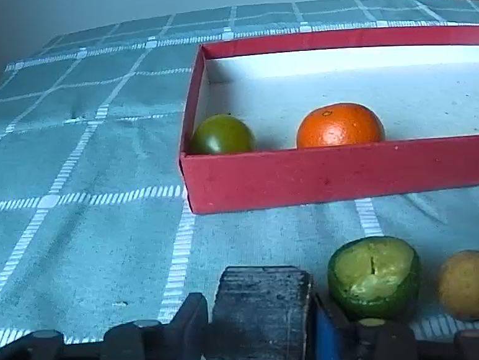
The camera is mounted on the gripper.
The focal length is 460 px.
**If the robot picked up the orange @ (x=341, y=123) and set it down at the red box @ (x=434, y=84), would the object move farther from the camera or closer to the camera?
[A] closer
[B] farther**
[B]

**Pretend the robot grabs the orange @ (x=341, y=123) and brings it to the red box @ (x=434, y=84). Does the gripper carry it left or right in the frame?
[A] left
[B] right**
[B]

